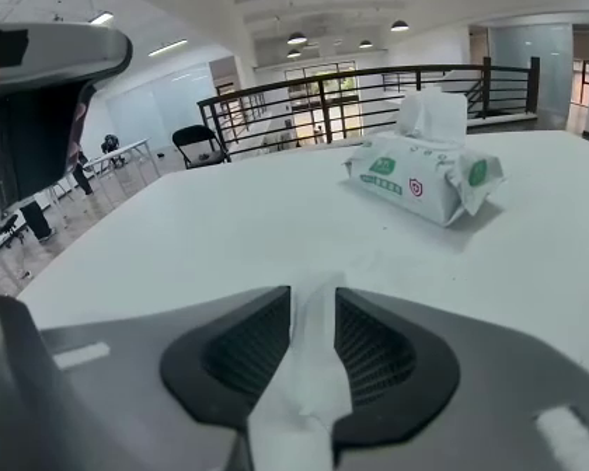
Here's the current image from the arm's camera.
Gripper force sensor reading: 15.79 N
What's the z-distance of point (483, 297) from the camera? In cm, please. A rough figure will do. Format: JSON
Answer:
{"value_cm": 13}
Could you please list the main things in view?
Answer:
Gripper, wipes pack, white table, chair, railing, ceiling lamps
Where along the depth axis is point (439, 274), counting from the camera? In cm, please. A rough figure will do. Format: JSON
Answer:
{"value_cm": 16}
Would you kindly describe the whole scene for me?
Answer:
A gripper with two dark fingers is over a white tabletop, with a thin white sheet between its fingertips. A white and green pack of wipes sits further back on the table, with a sheet sticking out of its top. Behind it is a bright, open indoor space with a dark railing, a black chair, more tables and hanging lamps.
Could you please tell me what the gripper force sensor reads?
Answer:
15.79 N
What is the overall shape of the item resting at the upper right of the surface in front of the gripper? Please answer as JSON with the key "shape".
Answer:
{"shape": "rectangular"}
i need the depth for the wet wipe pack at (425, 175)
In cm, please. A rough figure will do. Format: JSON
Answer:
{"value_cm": 18}
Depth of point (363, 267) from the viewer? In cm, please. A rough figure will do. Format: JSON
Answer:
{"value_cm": 19}
